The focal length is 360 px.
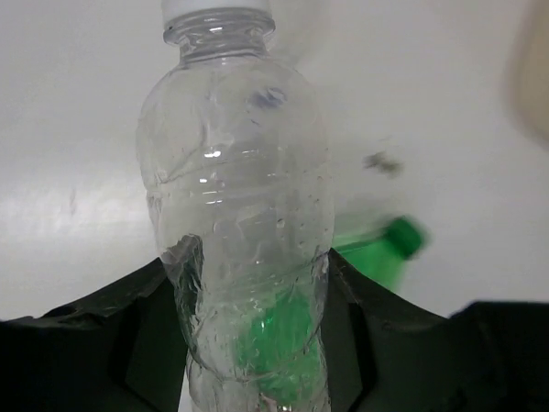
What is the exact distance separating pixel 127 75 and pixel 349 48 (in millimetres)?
183

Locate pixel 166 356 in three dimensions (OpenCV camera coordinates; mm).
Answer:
(-31, 43, 103)

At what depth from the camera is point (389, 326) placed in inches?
2.43

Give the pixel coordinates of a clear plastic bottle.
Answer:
(236,186)

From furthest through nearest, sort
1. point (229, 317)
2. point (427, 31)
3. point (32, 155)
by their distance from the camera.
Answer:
point (427, 31) > point (32, 155) > point (229, 317)

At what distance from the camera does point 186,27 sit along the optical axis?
0.113 meters

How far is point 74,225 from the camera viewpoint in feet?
0.858

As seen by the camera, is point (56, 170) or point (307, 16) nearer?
point (56, 170)

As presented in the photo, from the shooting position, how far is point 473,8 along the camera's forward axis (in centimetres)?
33.6

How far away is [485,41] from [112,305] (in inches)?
15.45

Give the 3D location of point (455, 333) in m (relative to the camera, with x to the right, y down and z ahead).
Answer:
(0.021, 0.015, 0.041)

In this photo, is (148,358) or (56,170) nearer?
(148,358)

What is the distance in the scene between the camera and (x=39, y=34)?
25.7 centimetres

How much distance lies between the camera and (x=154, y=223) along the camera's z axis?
0.896 feet

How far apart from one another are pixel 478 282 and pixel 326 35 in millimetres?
264

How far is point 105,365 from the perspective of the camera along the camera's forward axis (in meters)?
0.067

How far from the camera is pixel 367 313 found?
0.247 ft

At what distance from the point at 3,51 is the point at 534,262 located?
0.487 metres
